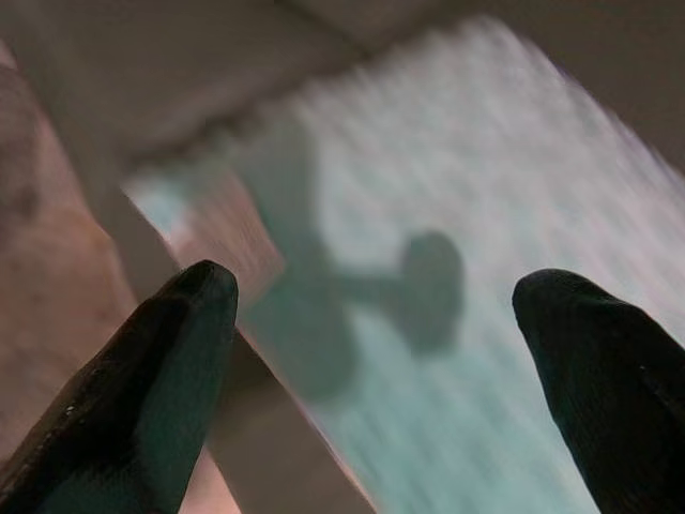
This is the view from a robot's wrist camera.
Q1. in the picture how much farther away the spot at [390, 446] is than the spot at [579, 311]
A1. 0.088 metres

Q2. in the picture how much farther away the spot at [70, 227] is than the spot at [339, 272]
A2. 0.662 metres

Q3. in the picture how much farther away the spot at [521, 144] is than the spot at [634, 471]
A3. 0.130 metres

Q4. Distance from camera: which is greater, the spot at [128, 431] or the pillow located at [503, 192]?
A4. The pillow located at [503, 192]

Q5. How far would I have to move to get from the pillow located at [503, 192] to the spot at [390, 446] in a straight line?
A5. 0.115 metres

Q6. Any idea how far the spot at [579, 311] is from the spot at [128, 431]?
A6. 0.078 metres

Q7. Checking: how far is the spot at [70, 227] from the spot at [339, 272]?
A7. 0.855 metres

